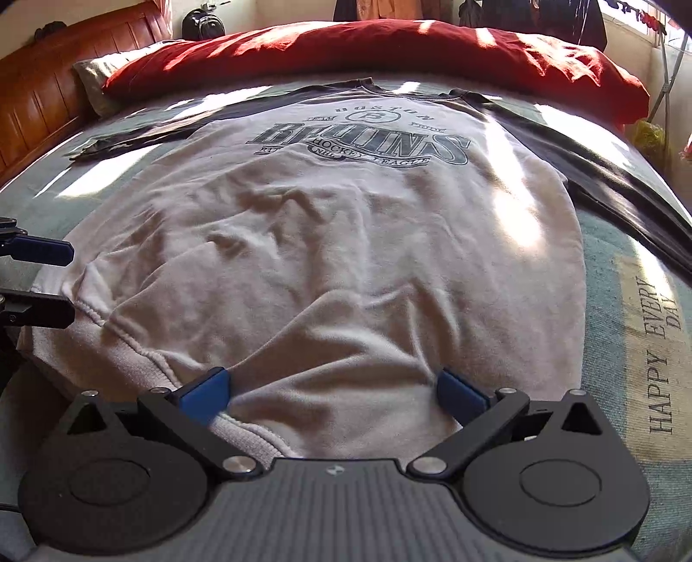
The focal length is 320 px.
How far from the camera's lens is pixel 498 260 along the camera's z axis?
0.178m

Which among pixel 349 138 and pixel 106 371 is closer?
pixel 106 371

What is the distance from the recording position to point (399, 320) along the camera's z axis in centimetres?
15.5

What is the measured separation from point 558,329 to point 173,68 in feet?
3.851

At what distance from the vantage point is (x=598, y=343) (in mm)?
136

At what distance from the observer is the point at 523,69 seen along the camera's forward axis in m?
0.485

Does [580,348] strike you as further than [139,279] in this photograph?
No

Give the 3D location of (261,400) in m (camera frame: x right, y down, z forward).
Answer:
(-0.032, 0.045, 0.133)

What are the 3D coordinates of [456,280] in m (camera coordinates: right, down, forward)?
(0.067, -0.009, 0.168)

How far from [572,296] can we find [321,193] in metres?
0.178

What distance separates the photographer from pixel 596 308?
0.150 m

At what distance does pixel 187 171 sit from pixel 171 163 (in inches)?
1.67

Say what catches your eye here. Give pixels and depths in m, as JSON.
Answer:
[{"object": "red pillow", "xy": [389, 48], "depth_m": 0.568}]

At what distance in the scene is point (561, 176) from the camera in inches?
8.80

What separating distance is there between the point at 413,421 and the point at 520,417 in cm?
5.7

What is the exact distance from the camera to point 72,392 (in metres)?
0.148

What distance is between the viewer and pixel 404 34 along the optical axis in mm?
541

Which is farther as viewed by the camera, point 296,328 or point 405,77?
point 405,77
